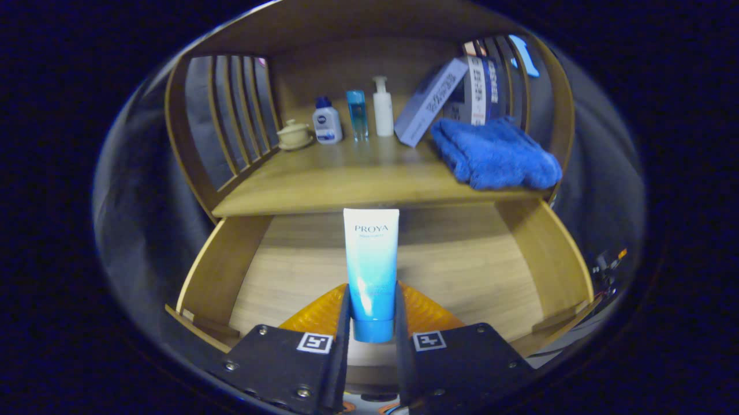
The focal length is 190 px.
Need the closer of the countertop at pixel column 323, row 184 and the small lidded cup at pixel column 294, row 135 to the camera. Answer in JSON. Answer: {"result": "countertop"}
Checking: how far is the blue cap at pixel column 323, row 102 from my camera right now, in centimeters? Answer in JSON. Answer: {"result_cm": 33.4}
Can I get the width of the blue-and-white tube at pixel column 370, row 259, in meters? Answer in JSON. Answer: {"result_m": 0.033}
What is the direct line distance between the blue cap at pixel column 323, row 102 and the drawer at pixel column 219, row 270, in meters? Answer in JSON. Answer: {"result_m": 0.422}
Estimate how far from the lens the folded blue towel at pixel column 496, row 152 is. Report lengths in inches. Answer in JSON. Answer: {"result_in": 7.1}
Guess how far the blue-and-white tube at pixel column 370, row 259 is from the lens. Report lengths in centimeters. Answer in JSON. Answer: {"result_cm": 12.2}
